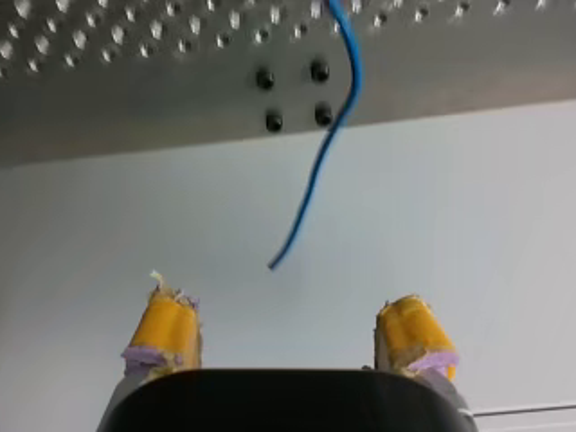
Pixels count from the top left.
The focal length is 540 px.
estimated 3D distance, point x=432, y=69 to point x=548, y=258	50.7 cm
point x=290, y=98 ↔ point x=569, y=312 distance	56.3 cm
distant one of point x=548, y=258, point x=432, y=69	point x=548, y=258
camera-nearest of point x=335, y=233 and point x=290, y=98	point x=290, y=98
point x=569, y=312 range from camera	69.9 cm
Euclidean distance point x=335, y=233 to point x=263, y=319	14.8 cm
